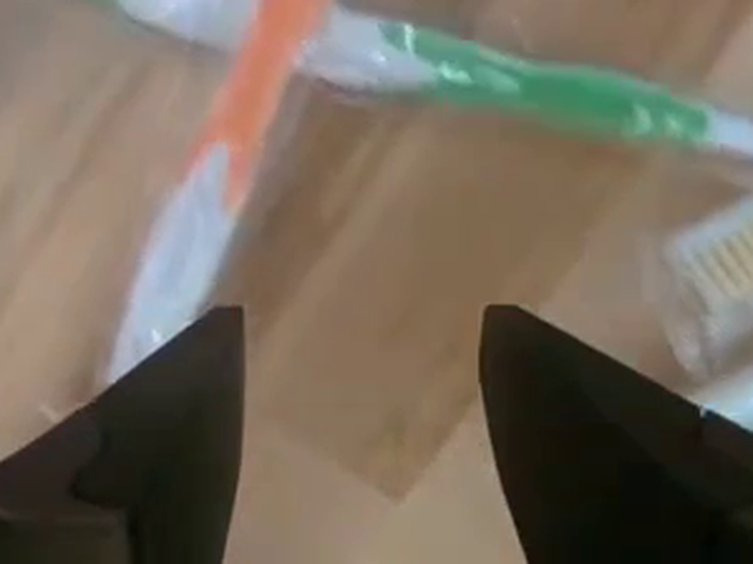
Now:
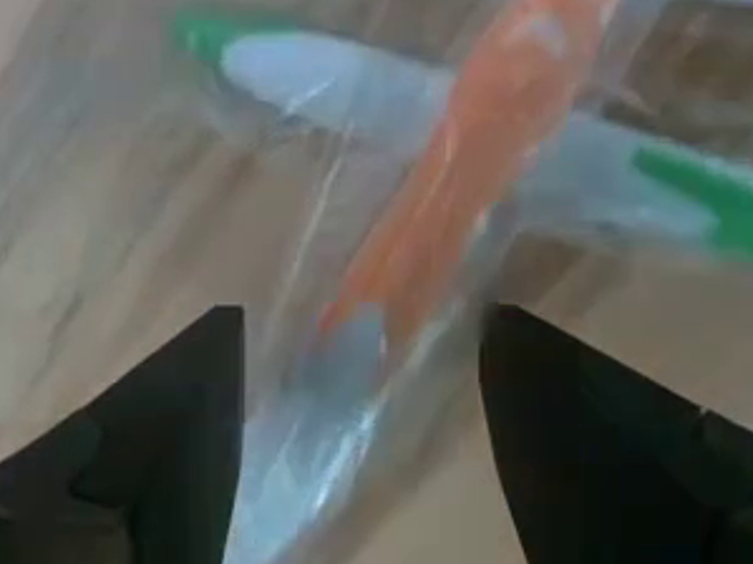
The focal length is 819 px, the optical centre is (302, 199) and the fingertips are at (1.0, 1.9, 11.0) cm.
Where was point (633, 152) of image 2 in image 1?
[382, 33]
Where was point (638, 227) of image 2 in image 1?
[393, 84]
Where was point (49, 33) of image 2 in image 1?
out of view
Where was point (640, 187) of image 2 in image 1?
[389, 56]
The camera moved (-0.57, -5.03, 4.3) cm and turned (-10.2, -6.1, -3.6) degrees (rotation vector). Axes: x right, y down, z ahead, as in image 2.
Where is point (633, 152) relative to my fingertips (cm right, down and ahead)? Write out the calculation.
Match in image 1: (382, 33)
Lens distortion: small
With the camera's turn undone = (382, 33) rotated by (10.2, 6.1, 3.6) degrees = (494, -122)
Disparity in y = -122 - 152 = -274 px
Pixels from centre = -122 - 199 = -321 px
Depth = (focal length * move down - pixels from centre * move ahead) / disparity = (819 * (-5.03) - (-321) * 4.3) / (-274) = (-4119.57 - (-1380.3)) / (-274) = -2739.27 / (-274) = 10.0 cm
Right of the camera = (x - centre x) * depth / focal length = (633 - 302) * 10.0 / 819 = 4.0 cm
Down from the camera = (y - centre y) * depth / focal length = (152 - 199) * 10.0 / 819 = -0.6 cm
From the fingertips = (right, down, depth) - fingertips = (4.0, -0.6, 10.0) - (1.0, 1.9, 11.0) = (3.0, -2.5, -1.0) cm
Between the fingers? no
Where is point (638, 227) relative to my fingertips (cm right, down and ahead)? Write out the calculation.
Match in image 1: (393, 84)
Lens distortion: small
With the camera's turn undone = (393, 84) rotated by (10.2, 6.1, 3.6) degrees = (501, -65)
Disparity in y = -65 - 227 = -292 px
Pixels from centre = -65 - 199 = -264 px
Depth = (focal length * move down - pixels from centre * move ahead) / disparity = (819 * (-5.03) - (-264) * 4.3) / (-292) = (-4119.57 - (-1135.2)) / (-292) = -2984.37 / (-292) = 10.2 cm
Right of the camera = (x - centre x) * depth / focal length = (638 - 302) * 10.2 / 819 = 4.2 cm
Down from the camera = (y - centre y) * depth / focal length = (227 - 199) * 10.2 / 819 = 0.3 cm
From the fingertips = (right, down, depth) - fingertips = (4.2, 0.3, 10.2) - (1.0, 1.9, 11.0) = (3.2, -1.6, -0.8) cm
Between the fingers? maybe
